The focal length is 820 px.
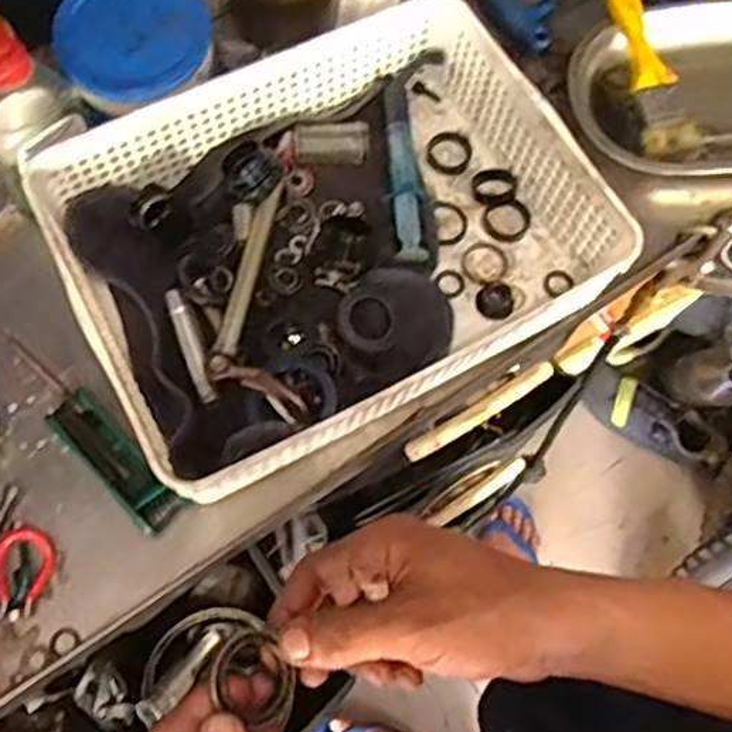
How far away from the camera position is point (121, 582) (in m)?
0.511

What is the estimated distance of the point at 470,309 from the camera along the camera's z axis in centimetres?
57.4

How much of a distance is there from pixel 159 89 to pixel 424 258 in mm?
212

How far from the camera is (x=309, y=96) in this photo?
59.0 centimetres

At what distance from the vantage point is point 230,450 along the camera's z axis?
0.500 m

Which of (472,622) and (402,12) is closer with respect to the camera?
(472,622)

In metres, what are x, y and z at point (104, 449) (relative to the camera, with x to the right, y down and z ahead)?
(-0.166, 0.053, 0.516)

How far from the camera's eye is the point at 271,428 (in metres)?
0.507

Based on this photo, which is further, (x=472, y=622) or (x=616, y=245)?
(x=616, y=245)

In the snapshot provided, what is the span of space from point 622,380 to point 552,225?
2.802 ft

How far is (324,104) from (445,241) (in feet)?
0.447

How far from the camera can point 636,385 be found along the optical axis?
1.381m

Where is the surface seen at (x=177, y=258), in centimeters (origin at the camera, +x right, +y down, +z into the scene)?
(-13.1, -7.5, 56.3)

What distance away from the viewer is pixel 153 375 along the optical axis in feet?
1.738

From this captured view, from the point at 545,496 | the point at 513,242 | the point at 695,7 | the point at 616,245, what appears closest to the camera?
the point at 616,245

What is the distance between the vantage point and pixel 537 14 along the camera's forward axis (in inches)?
26.19

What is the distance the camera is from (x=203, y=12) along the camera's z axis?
53.8 cm

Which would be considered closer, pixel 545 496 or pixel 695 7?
pixel 695 7

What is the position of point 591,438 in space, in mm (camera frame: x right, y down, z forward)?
(378, 121, 1396)

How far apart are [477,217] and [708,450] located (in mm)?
962

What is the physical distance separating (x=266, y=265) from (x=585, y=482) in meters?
0.968

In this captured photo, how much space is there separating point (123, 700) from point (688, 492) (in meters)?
1.104

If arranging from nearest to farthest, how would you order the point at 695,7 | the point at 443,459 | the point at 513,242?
1. the point at 513,242
2. the point at 695,7
3. the point at 443,459
